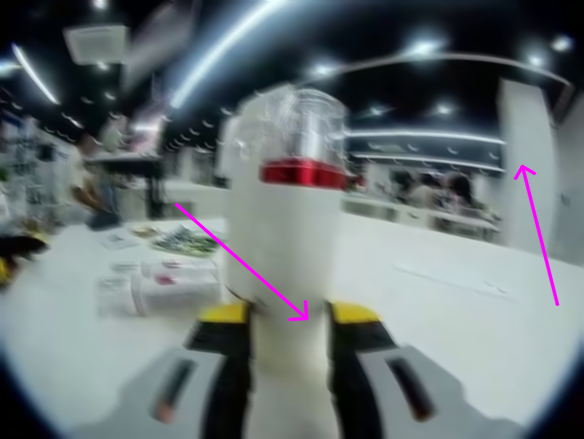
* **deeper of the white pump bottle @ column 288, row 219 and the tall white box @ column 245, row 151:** The tall white box
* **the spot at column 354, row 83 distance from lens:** 2811 millimetres
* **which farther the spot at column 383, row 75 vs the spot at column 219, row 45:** The spot at column 383, row 75
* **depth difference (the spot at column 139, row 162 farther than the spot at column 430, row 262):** 179 millimetres
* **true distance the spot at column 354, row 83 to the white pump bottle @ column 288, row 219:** 3721 millimetres
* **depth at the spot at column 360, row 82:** 2745 millimetres
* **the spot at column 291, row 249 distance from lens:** 95 millimetres
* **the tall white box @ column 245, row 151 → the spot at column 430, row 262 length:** 400 millimetres
